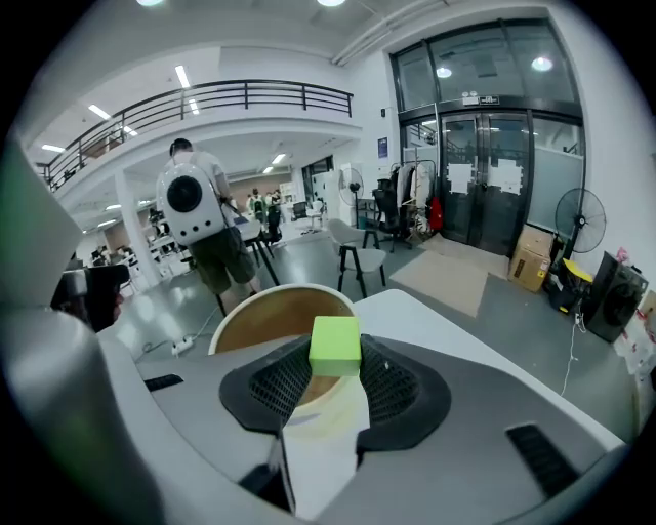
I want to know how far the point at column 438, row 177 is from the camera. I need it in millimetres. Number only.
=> 2482
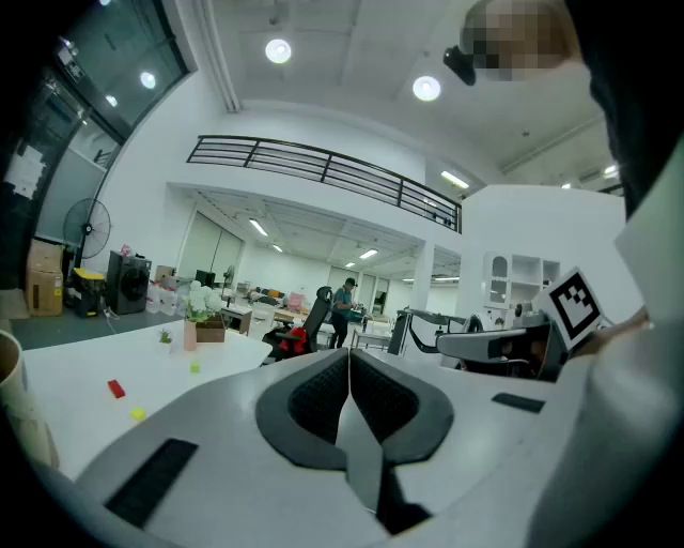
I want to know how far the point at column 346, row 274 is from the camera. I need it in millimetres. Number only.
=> 6962
